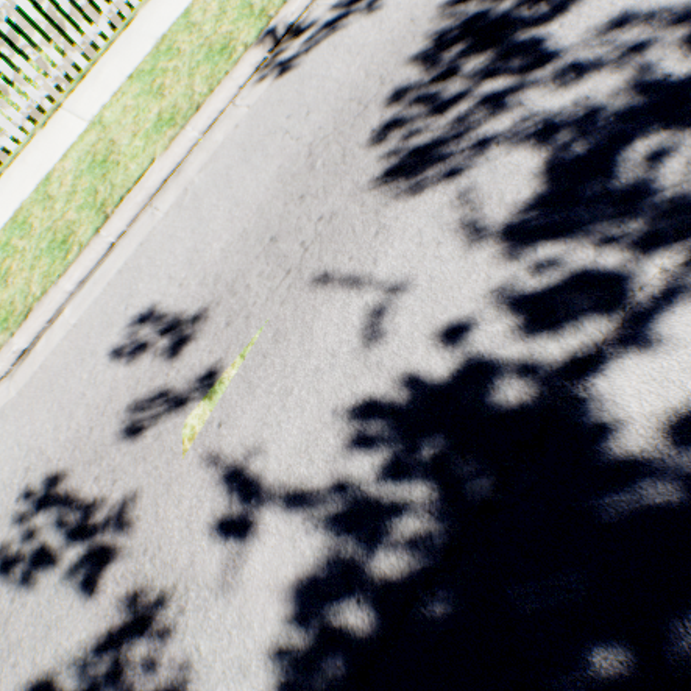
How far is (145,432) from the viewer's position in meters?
3.70

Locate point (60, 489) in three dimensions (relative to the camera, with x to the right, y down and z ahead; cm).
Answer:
(-220, 111, 385)

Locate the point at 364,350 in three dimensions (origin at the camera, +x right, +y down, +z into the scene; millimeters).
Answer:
(120, 35, 3120)

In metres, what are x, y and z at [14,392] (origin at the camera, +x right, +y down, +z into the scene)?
(-3.10, 0.45, 4.74)

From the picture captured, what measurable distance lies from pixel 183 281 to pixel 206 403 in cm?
127

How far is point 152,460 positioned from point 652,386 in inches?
123

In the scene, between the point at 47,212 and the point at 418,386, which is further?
the point at 47,212

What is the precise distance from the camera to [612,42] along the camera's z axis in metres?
3.29

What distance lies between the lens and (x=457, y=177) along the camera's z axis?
339 cm

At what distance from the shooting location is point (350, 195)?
3.80m

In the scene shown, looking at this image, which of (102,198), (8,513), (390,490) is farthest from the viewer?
(102,198)

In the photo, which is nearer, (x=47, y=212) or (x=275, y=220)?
(x=275, y=220)

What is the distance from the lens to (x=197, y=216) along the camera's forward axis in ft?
15.1

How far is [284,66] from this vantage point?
5048 mm

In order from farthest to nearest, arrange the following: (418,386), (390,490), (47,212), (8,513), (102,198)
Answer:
(47,212) > (102,198) > (8,513) > (418,386) > (390,490)

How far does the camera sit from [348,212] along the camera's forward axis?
147 inches

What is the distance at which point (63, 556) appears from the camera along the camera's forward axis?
3.52m

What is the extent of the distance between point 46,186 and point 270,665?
5.96 meters

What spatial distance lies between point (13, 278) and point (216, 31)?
3.53m

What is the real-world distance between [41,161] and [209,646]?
6330 millimetres

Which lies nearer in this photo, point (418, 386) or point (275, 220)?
point (418, 386)

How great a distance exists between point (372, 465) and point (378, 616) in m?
0.75

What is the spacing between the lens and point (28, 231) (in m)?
5.79
